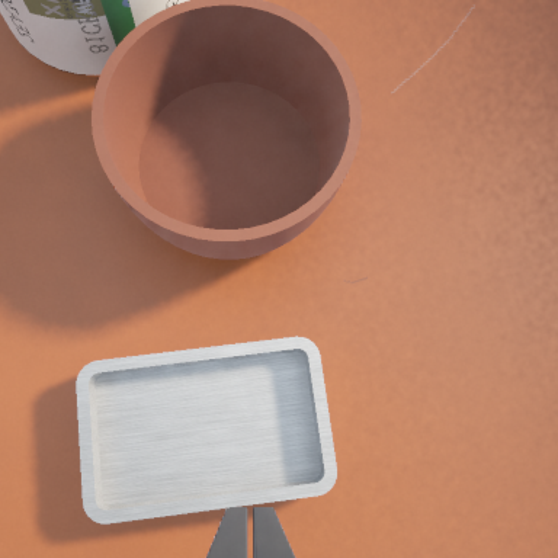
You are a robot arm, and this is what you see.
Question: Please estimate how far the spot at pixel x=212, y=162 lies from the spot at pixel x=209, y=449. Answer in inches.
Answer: 3.5

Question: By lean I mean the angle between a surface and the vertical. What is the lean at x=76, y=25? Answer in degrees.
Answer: 0

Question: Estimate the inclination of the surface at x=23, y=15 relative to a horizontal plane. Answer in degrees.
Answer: 90

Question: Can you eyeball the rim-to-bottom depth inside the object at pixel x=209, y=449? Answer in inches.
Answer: 0.3

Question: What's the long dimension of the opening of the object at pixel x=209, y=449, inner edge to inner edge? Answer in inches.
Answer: 2.5

